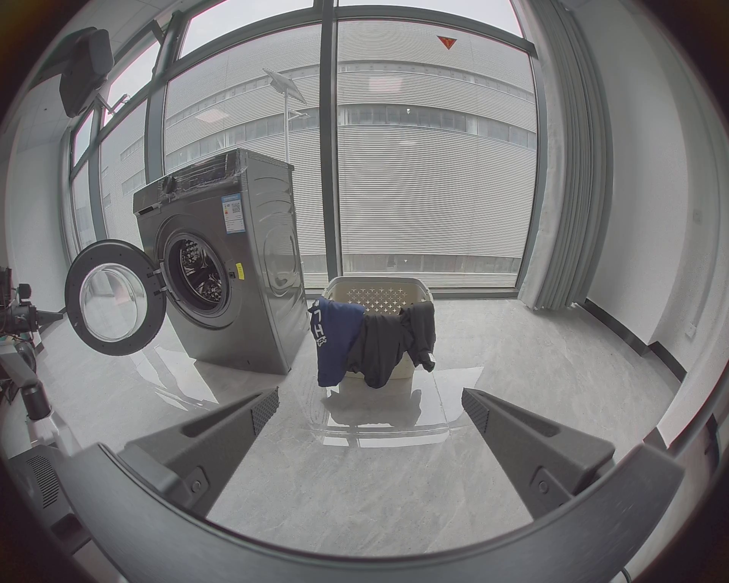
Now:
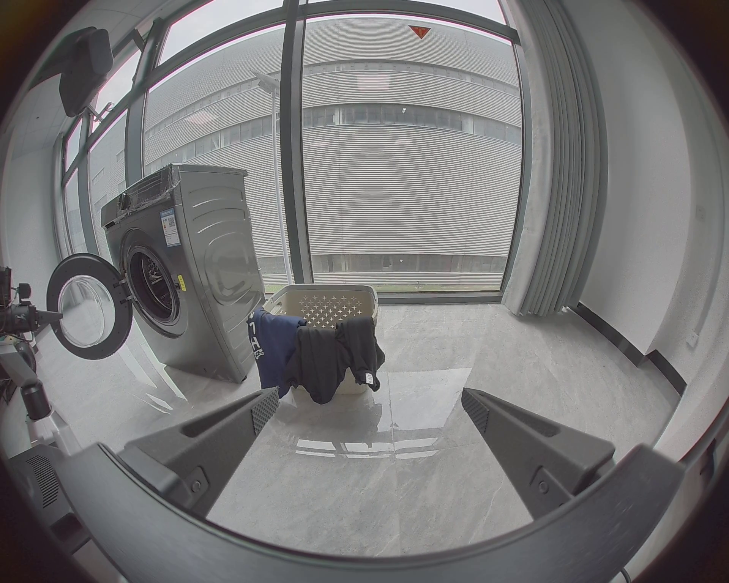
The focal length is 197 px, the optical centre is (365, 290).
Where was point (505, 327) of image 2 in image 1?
[523, 320]
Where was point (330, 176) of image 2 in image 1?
[364, 176]
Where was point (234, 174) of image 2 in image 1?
[283, 167]
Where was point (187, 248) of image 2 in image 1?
[251, 235]
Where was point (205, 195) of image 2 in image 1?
[264, 185]
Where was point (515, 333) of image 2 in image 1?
[532, 325]
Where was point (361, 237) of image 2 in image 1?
[391, 234]
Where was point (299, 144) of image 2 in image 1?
[335, 141]
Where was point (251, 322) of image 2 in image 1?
[316, 310]
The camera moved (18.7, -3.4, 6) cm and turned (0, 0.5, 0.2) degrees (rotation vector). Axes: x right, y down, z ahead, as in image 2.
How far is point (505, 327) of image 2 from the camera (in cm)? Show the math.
Same point in image 1: (523, 320)
Lens distortion: too large to triangulate
Depth ~ 103.7 cm
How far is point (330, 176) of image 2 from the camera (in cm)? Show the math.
Same point in image 1: (364, 176)
Lens distortion: too large to triangulate
Depth ~ 105.7 cm
